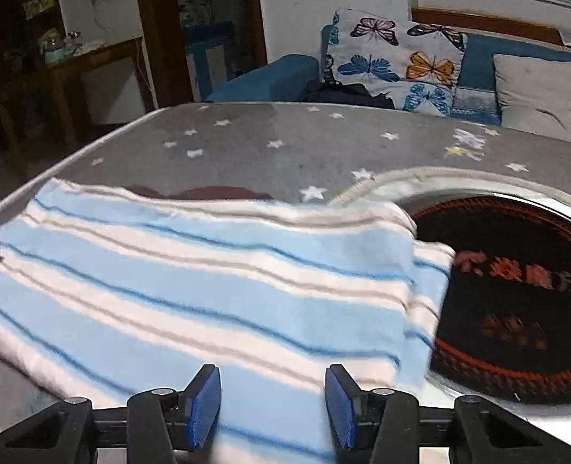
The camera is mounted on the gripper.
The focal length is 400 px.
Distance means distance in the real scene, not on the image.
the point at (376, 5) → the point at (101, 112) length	2.13 meters.
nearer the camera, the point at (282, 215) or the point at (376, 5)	The point at (282, 215).
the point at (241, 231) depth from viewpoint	0.30 meters.
